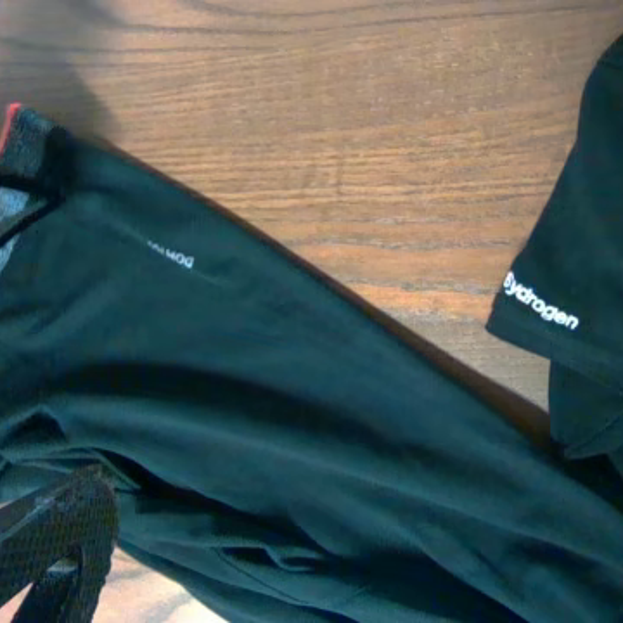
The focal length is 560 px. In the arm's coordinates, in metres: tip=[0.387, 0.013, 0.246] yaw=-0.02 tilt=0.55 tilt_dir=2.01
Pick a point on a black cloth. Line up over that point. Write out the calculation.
Black cloth: pixel (142, 348)
Spot straight below the gripper: (503, 390)
Gap right in the image ≈ -0.258 m
Gap up in the image ≈ 0.023 m
Image right, in the arm's axes = (cos(yaw), sin(yaw)) = (cos(-0.02), sin(-0.02)) = (1.000, -0.020)
Image up, in the arm's axes = (-sin(yaw), cos(yaw)) = (0.020, 1.000)
Move = gap right × image right + gap up × image up = -0.258 × (1.000, -0.020) + 0.023 × (0.020, 1.000) = (-0.258, 0.028) m
Target = tip + move = (0.387, 0.013) + (-0.258, 0.028) = (0.129, 0.041) m
Distance to move = √((-0.258)² + 0.028²) = 0.260 m
Lined up to begin with (within 0.02 m)? 0.260 ≥ 0.02, so no
